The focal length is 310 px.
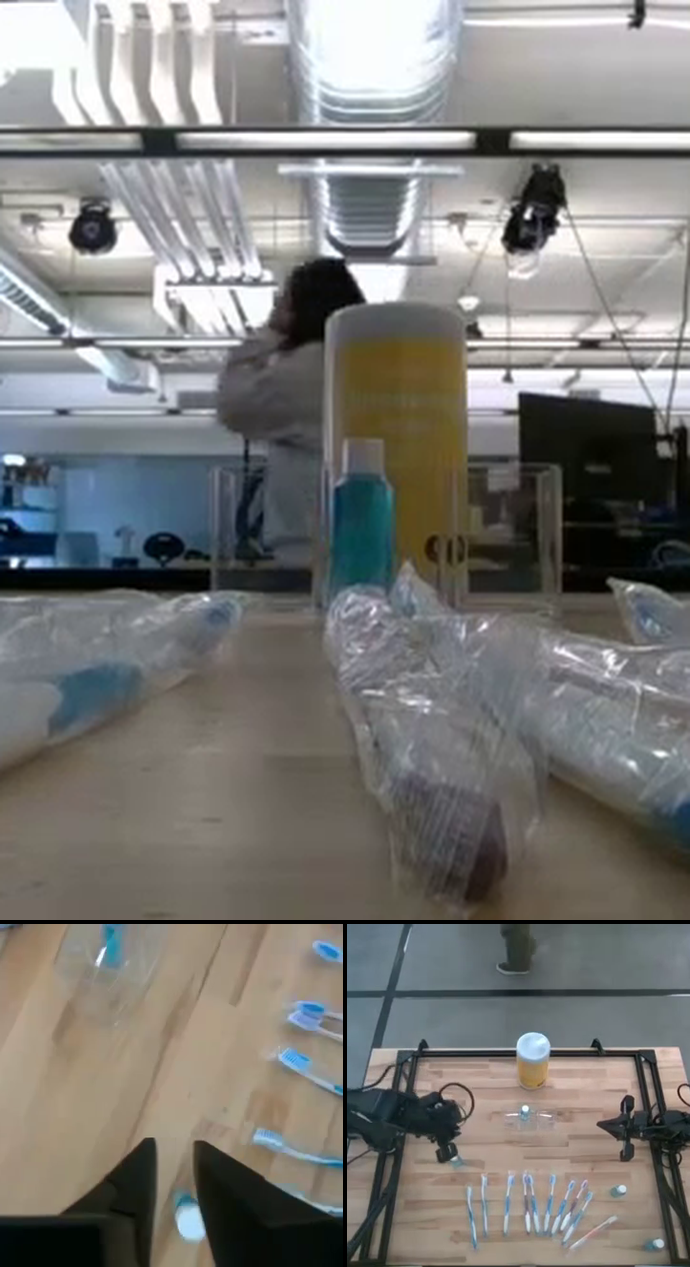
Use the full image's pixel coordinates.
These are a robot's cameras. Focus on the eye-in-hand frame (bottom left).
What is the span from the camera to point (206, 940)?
13.92 inches

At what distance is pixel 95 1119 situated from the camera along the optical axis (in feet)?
1.02

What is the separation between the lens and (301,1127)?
0.33m

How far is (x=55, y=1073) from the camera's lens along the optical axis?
12.38 inches

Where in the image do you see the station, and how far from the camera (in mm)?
(105,976), 336 mm

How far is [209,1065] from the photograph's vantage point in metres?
0.33

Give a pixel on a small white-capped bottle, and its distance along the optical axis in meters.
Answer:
(188, 1219), 0.219 meters

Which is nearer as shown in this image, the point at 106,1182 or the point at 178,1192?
the point at 106,1182

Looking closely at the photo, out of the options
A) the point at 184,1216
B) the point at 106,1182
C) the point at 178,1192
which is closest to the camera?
the point at 106,1182

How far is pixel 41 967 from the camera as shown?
0.33 m

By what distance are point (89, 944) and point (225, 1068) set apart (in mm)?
205

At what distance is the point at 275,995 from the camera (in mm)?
349

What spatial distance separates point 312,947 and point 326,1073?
0.15 meters

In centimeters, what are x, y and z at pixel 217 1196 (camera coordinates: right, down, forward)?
(1.2, 2.6, 8.0)

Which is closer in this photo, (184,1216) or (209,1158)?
(209,1158)

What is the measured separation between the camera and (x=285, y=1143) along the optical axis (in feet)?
1.06

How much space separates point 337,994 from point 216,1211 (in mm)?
352

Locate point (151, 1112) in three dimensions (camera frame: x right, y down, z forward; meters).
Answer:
(-0.022, 0.017, 0.316)

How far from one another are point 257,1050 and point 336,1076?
0.09 m
